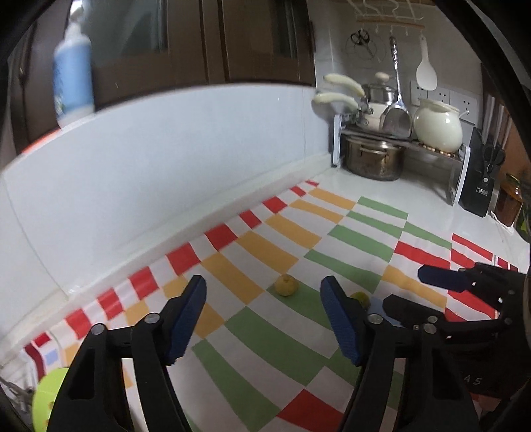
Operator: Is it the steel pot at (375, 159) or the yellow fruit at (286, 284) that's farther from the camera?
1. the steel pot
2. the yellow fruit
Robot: 1
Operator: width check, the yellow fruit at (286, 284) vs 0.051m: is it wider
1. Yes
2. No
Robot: 2
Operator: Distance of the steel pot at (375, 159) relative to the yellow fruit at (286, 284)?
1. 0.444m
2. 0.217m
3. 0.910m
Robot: 1
